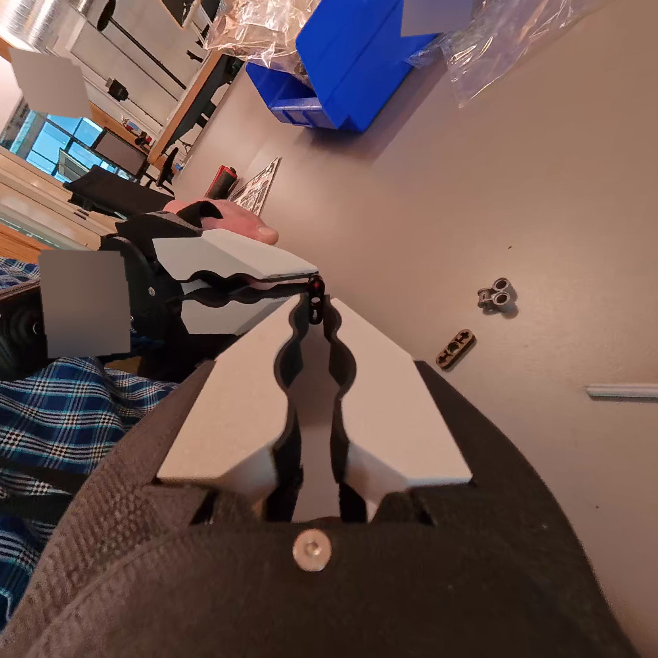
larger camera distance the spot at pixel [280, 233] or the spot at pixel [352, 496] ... spot at pixel [280, 233]
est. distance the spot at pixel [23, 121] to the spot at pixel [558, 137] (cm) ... 682.5
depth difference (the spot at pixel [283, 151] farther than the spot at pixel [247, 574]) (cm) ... 44.7
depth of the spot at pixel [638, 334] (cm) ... 12.3
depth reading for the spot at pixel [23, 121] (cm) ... 440.1
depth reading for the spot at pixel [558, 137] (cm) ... 18.1
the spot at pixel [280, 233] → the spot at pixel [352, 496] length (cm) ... 29.8
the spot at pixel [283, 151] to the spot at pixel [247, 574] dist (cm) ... 54.9
